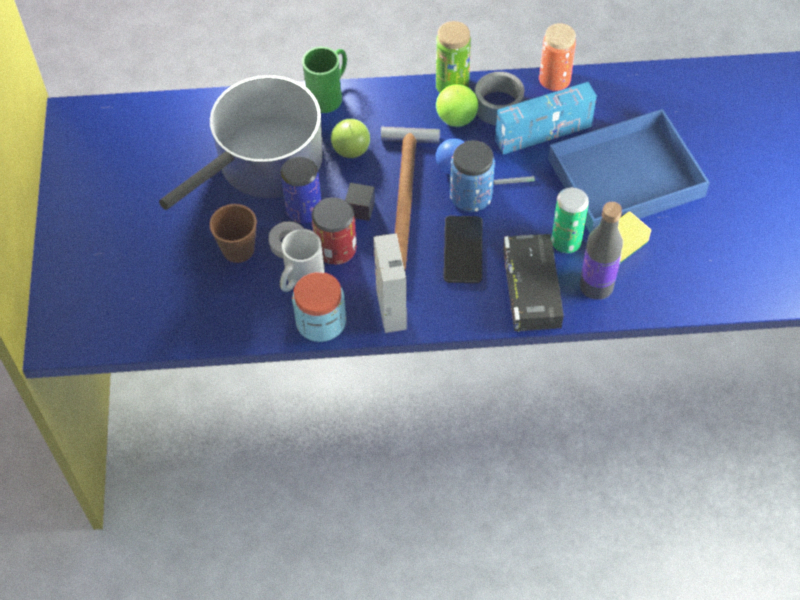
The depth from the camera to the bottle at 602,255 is 2.2 meters.
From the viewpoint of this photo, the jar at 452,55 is 2.5 meters away.
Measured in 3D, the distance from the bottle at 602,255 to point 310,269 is 0.5 meters.
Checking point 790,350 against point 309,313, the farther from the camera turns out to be point 790,350.
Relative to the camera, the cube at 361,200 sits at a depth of 2.4 meters.
